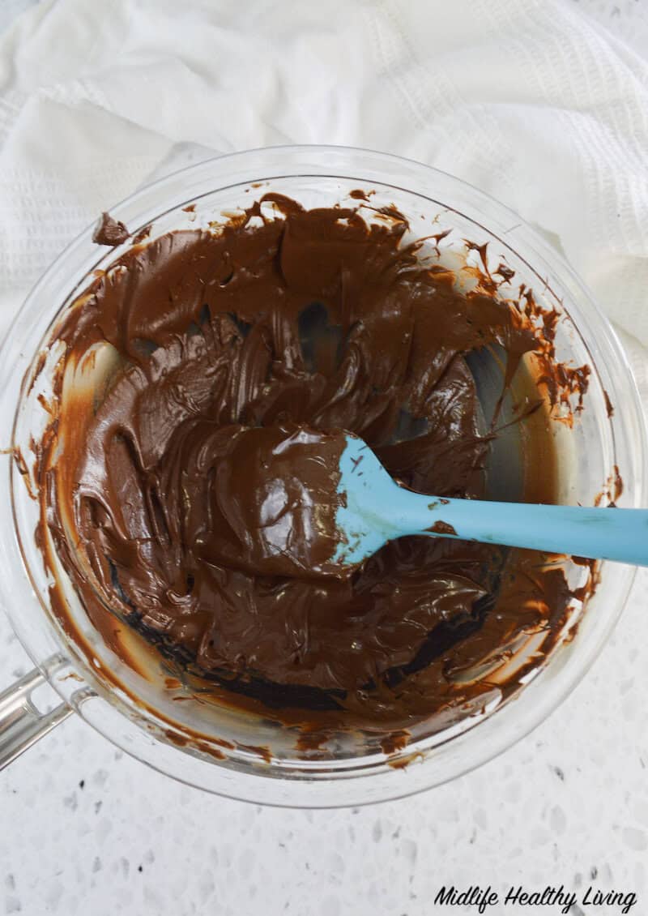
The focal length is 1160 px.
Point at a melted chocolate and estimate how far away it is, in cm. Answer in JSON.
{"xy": [291, 386], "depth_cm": 35.5}
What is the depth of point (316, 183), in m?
0.333
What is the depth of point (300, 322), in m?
0.351
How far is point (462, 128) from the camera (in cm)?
36.2
